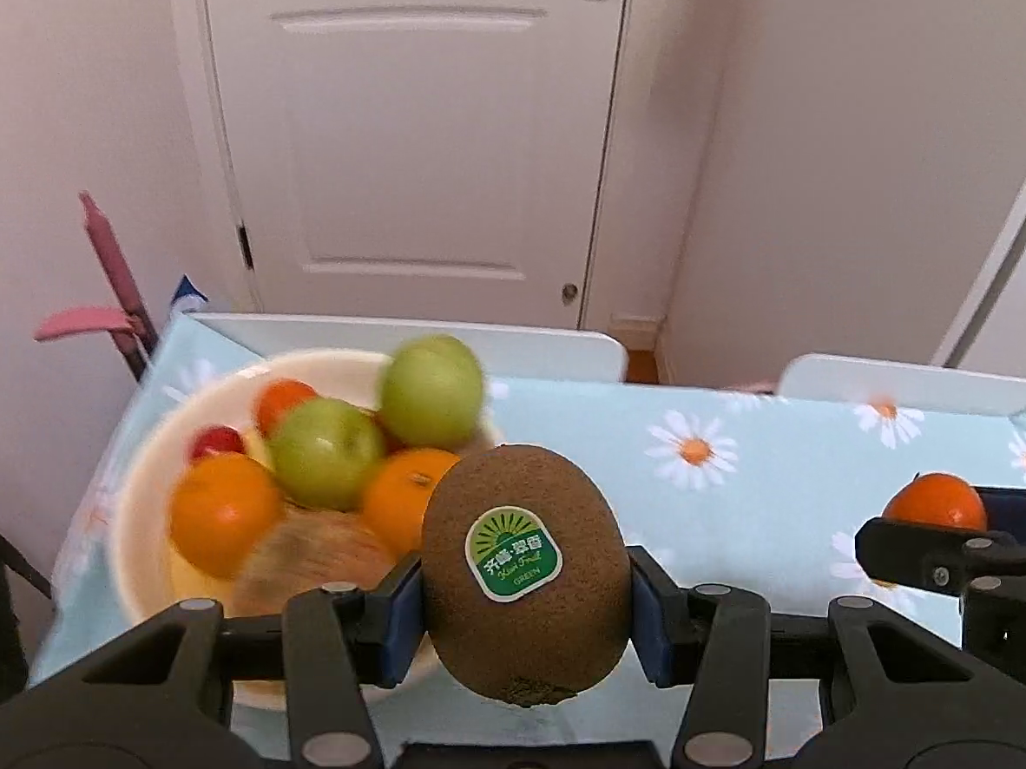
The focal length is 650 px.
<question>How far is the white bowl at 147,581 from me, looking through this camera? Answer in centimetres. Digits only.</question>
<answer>26.5</answer>
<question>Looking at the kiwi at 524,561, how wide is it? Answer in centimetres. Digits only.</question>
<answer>4.3</answer>
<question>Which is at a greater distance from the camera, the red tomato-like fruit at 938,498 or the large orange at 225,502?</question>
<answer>large orange</answer>
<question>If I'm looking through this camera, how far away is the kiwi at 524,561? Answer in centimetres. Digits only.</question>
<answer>12.7</answer>
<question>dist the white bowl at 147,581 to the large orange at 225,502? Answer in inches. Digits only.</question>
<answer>2.4</answer>
